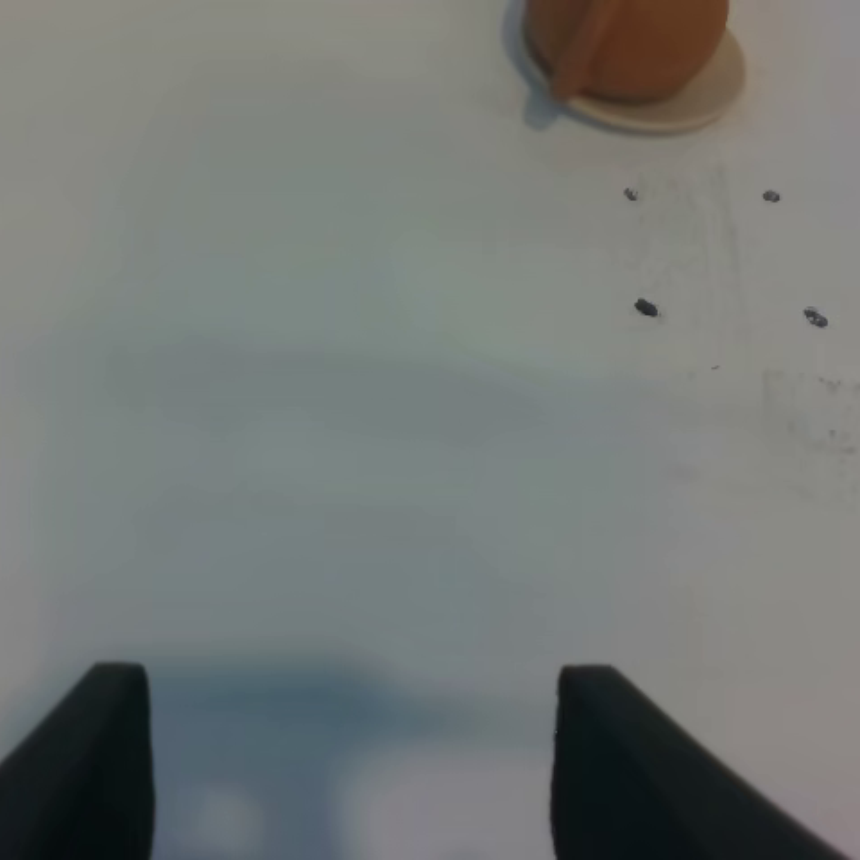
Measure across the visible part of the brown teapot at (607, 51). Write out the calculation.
True span ≈ 7.7 cm
Edge pixels: (534, 51), (713, 51)
Span in pixels = 713 - 534 = 179 px
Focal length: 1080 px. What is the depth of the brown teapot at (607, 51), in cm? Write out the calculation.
Depth = focal length * true span / span in pixels = 1080 * 7.7 / 179 = 46.5 cm
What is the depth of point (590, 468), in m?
0.398
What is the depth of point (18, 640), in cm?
34.0
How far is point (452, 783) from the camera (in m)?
0.330
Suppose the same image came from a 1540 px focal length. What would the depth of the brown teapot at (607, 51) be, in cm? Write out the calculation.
Depth = focal length * true span / span in pixels = 1540 * 7.7 / 179 = 66.2 cm
